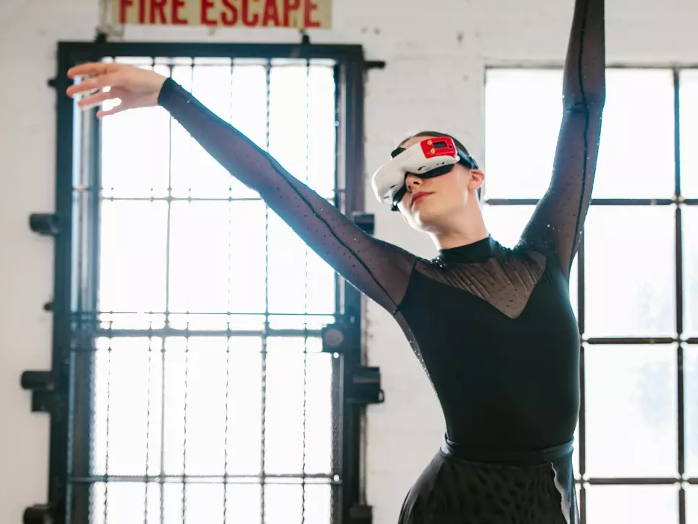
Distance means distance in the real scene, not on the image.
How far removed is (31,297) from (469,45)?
4.70 ft

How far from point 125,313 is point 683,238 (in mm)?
1677

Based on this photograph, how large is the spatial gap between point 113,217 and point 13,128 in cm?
36

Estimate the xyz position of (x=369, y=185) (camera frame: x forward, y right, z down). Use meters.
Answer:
(1.61, 0.06, -0.21)

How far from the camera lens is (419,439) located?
1.60 meters

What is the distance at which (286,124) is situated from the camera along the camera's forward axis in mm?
1726

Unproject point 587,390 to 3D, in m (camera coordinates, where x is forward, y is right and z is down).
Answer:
(1.73, 0.72, 0.39)

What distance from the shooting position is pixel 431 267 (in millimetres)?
1001

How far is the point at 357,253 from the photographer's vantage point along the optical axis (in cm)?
99

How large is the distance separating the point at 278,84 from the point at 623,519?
1673 millimetres

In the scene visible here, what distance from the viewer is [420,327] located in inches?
38.7

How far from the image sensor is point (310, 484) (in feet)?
5.40

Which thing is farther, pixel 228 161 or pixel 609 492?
pixel 609 492

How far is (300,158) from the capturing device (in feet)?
5.65

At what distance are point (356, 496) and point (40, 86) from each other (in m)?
1.46

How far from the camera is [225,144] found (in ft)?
3.18

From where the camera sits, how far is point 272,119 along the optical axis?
5.66 feet

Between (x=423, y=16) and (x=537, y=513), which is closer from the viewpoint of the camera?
(x=537, y=513)

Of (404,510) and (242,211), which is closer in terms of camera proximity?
(404,510)

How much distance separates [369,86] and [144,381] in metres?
1.08

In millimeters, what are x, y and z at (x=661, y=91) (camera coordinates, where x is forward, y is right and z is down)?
(1752, 959, -522)
